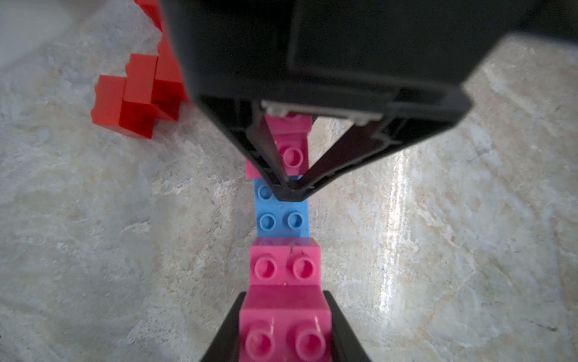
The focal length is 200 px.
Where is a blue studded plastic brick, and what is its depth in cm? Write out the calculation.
Location: (281, 216)
Edges: (255, 209), (308, 206)
Size in the image = √((308 - 255)² + (209 - 206)²) = 53 px
Real size ≈ 2.9 cm
Distance = focal length · real size / size in the image = 200 · 2.9 / 53 = 10.9 cm
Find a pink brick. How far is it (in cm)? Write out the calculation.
Location: (284, 314)
Edges: (239, 323), (330, 323)
Size in the image = 330 - 239 = 91 px
Real size ≈ 3.2 cm
Distance = focal length · real size / size in the image = 200 · 3.2 / 91 = 7.0 cm
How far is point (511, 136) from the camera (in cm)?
15.5
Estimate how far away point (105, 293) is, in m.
0.161
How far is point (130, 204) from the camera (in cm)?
16.3
